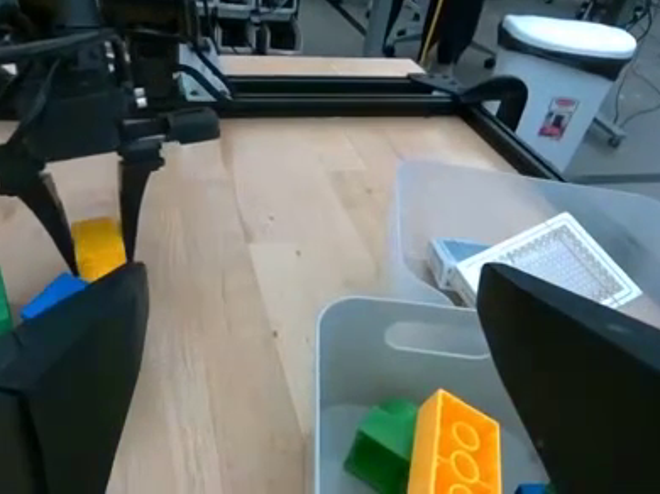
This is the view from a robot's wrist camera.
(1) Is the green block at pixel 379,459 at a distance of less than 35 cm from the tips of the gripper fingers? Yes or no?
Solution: yes
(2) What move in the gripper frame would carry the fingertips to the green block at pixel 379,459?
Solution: right by 4.4 cm, down by 15.4 cm and forward by 10.2 cm
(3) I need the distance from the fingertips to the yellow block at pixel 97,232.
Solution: ~28.4 cm
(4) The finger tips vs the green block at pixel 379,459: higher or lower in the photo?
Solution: higher
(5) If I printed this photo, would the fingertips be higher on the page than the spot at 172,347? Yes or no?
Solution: yes
